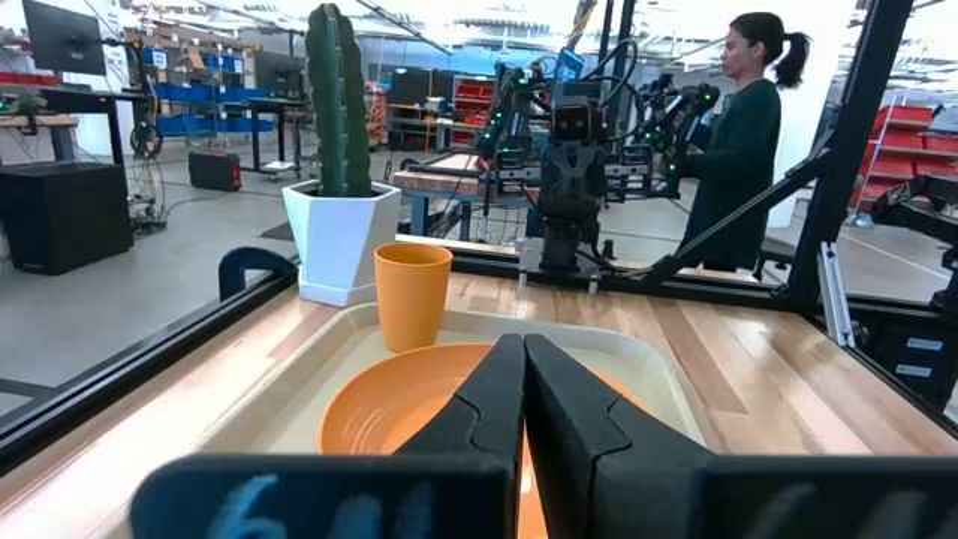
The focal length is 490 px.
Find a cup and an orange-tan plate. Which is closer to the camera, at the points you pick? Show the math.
Cup: at (413, 267), depth ≈ 46.0 cm
Orange-tan plate: at (391, 399), depth ≈ 40.8 cm
Compare the depths: 40.8 < 46.0
Closer: orange-tan plate
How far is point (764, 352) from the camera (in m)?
0.59
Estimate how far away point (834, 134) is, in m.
0.66
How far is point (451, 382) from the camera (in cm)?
44.7
